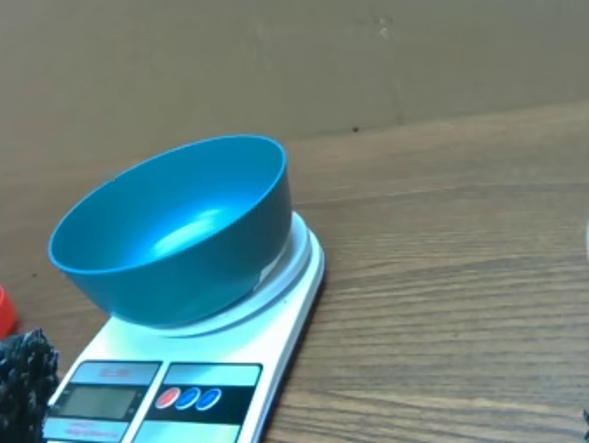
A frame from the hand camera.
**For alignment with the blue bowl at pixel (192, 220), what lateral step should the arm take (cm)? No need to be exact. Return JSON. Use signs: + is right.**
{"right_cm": -12}

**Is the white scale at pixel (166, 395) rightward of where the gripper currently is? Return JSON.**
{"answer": false}

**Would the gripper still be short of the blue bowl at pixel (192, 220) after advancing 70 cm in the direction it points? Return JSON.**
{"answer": false}

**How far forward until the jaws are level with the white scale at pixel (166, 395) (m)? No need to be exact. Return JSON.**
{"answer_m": 0.18}

